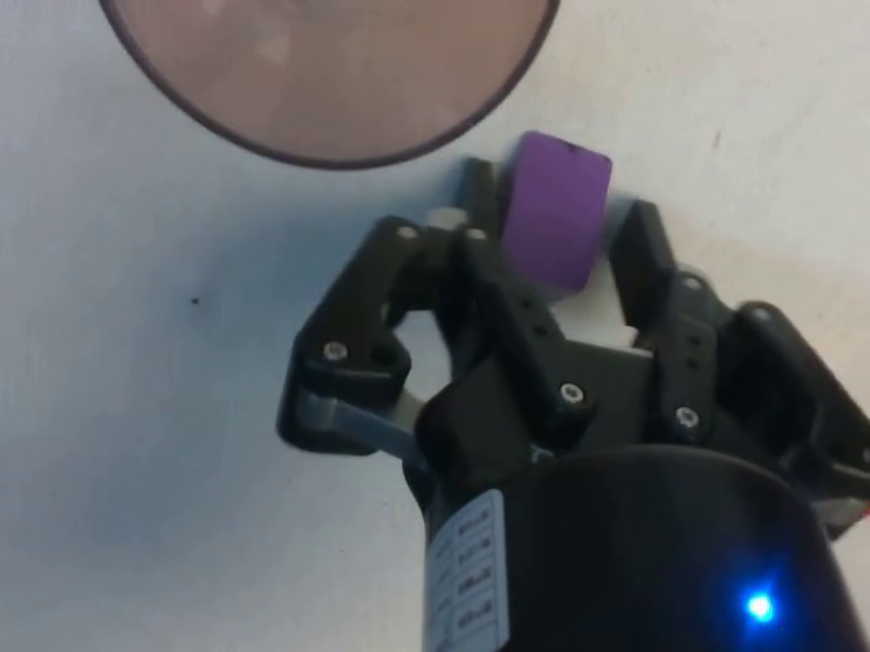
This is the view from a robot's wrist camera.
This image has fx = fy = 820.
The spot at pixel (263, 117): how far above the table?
3.9 inches.
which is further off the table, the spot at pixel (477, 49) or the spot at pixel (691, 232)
The spot at pixel (477, 49).
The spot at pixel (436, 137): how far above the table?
3.9 inches.
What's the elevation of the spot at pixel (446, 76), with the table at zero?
3.9 inches.
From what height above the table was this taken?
8.8 inches.
